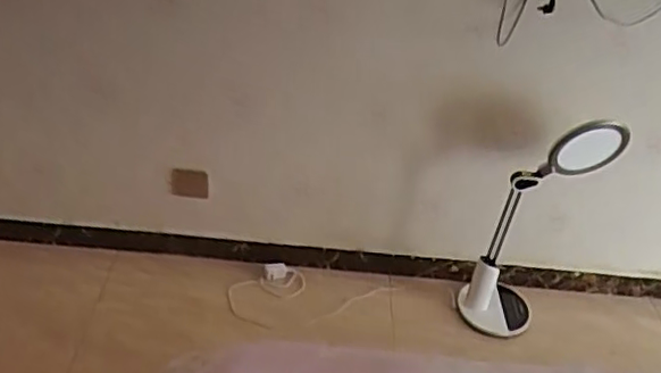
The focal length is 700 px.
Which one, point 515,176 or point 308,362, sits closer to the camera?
point 308,362

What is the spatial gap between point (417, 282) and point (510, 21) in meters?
0.82

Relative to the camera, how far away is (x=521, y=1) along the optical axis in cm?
134.1

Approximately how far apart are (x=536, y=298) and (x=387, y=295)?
400 mm

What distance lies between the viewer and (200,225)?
73.99 inches

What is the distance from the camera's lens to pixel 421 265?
1.96 metres

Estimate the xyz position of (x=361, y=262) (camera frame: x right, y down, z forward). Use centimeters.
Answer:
(8.8, 21.2, 195.8)

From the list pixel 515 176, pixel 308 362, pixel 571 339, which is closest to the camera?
pixel 308 362

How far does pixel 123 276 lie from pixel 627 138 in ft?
4.33

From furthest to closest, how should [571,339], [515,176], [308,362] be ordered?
[571,339], [515,176], [308,362]

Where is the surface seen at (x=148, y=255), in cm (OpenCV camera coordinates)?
(-50.0, 18.9, 191.1)

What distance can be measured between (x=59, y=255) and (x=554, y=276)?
1.34 meters

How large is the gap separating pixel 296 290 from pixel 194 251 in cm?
30.2

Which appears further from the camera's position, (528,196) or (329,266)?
(329,266)

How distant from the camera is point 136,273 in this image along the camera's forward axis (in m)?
1.90

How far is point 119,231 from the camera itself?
189.7cm

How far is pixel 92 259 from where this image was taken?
1878 mm

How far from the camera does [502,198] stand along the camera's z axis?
1709 millimetres

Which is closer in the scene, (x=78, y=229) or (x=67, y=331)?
(x=67, y=331)

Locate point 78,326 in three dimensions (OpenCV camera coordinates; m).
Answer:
(-0.610, 0.340, 1.688)

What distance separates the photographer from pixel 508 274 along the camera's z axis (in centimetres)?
191.0

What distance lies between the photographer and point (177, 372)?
1.22 meters

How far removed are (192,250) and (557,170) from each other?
3.208ft
